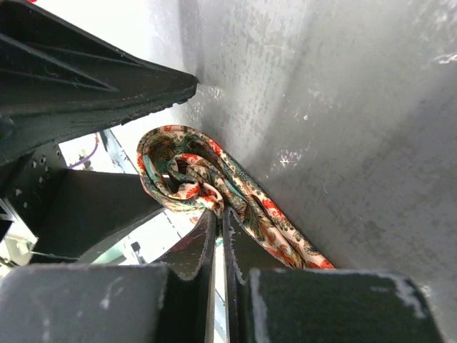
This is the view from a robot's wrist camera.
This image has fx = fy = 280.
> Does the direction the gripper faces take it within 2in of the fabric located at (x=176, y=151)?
Yes.
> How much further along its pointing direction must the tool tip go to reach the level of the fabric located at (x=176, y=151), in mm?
Around 31mm.
